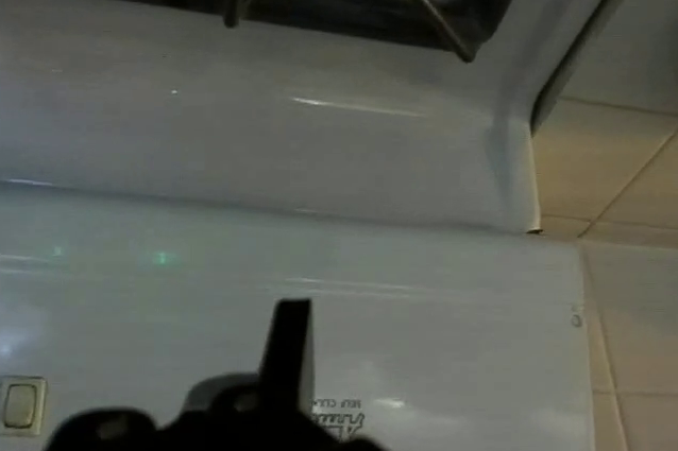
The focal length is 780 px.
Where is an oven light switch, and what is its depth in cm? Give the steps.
Position in the image: (20, 389)
Edges: (20, 434), (23, 377)
Size in pixels = √((23 - 20)² + (434 - 377)²) = 57 px
Actual size ≈ 2.1 cm
Depth = focal length × actual size / size in pixels = 780 × 2.1 / 57 = 28.7 cm
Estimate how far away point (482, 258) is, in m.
0.348
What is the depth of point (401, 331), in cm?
32.7
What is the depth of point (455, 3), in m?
0.390
